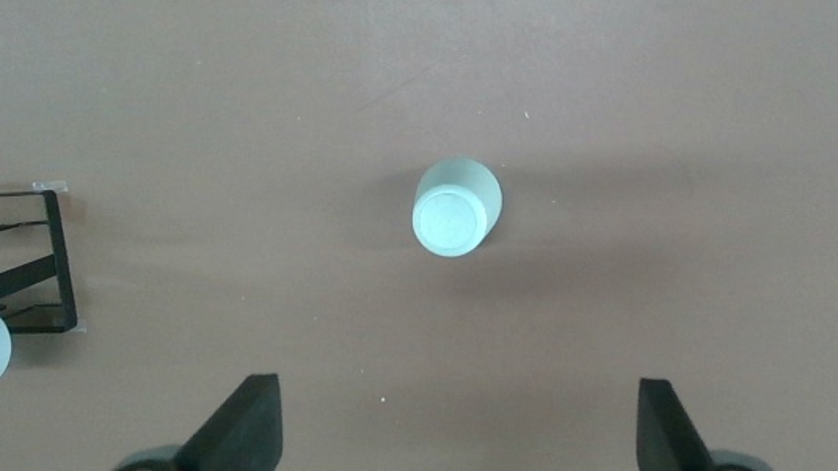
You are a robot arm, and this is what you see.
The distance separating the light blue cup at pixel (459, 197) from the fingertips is 289 millimetres.
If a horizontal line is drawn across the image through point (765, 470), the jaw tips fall above it.
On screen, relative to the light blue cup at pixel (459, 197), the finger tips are lower.
